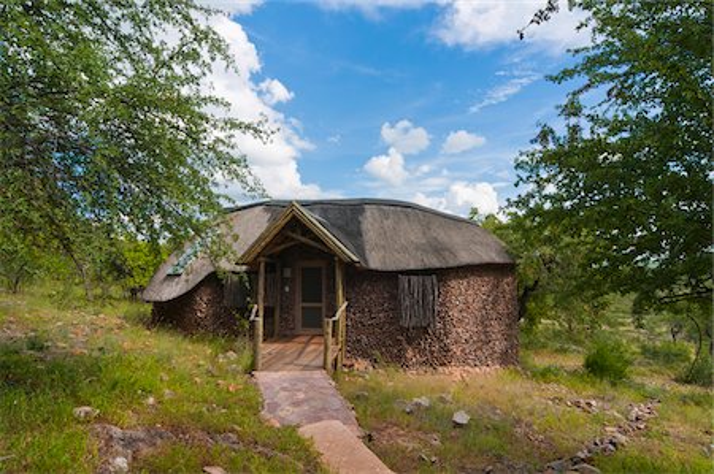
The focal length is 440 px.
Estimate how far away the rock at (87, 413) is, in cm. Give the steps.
Edges: (72, 413), (99, 412)
Real size: about 33.5 cm
Apparent size = sqrt((99 - 72)^2 + (413 - 412)^2) = 27 px
Distance = focal length * real size / apparent size = 440 * 33.5 / 27 = 545.9 cm
